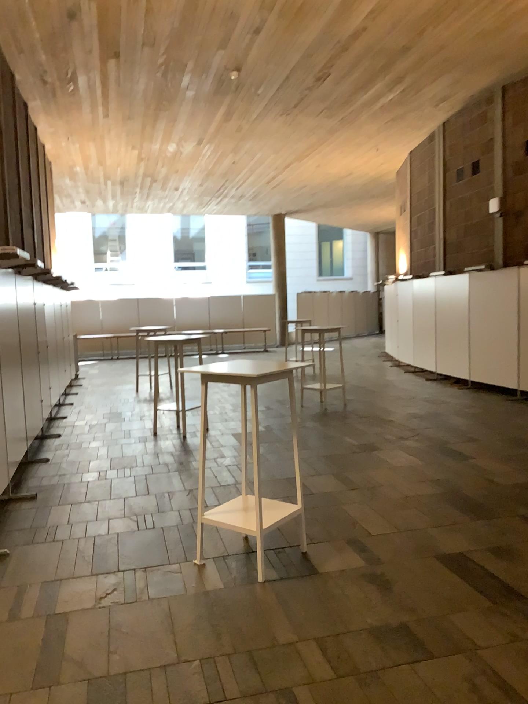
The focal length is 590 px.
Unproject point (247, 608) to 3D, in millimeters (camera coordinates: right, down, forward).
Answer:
(-78, 1332, 2961)

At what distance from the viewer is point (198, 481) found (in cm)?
348

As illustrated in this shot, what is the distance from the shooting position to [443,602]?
2.95 metres

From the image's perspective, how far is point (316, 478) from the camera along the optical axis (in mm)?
4980

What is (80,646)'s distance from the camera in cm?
269

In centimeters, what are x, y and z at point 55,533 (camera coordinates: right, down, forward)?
(-142, 129, 400)

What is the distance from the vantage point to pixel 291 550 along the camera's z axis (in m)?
3.61

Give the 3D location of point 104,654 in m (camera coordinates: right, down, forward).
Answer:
(-0.71, 1.39, 2.62)

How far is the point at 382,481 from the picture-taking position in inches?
189

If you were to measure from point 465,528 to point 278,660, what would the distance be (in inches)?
72.2

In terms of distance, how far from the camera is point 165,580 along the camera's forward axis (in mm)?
3287

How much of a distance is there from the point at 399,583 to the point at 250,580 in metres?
0.81

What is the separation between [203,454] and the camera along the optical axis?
140 inches

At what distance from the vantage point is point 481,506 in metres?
4.21
